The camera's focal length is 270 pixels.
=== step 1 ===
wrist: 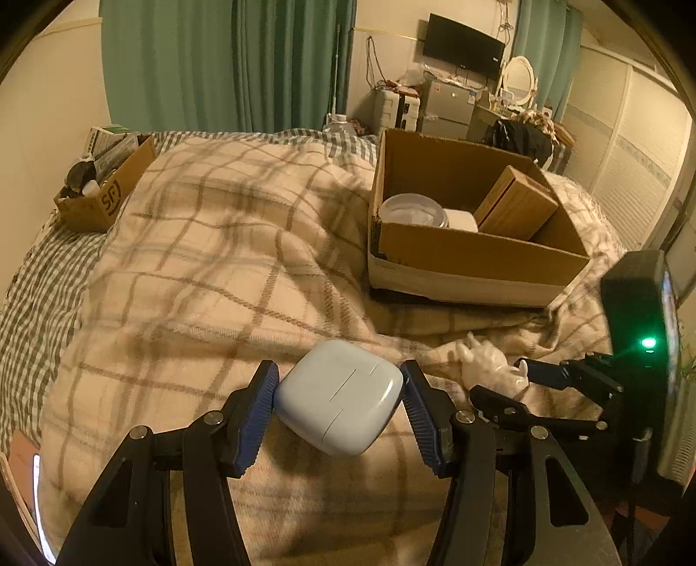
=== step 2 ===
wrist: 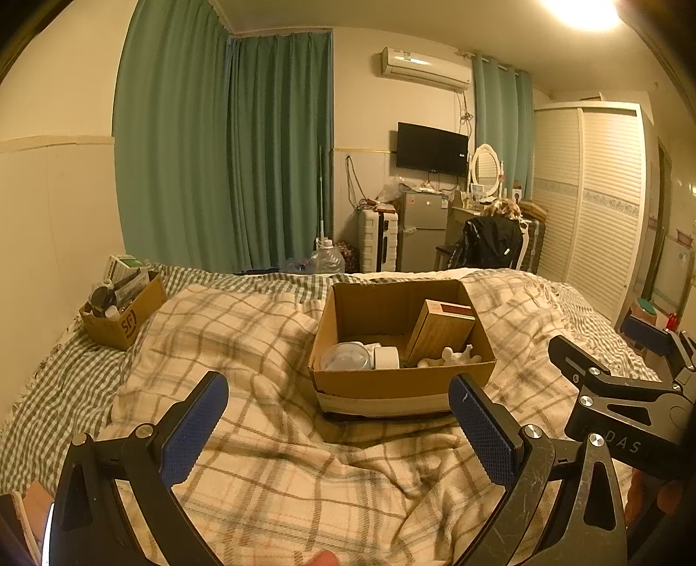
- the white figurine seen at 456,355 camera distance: 32.2 cm
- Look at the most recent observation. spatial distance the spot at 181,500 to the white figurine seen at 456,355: 34.6 cm
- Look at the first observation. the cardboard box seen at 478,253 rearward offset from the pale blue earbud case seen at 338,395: 9.2 cm
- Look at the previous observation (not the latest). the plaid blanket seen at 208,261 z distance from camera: 19.5 cm
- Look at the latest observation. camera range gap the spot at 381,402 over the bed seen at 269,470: 9.5 cm
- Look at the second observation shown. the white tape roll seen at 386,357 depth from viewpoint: 33.0 cm
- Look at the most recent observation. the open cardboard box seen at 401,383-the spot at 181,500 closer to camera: the spot at 181,500
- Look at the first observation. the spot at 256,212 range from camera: 24.1 cm
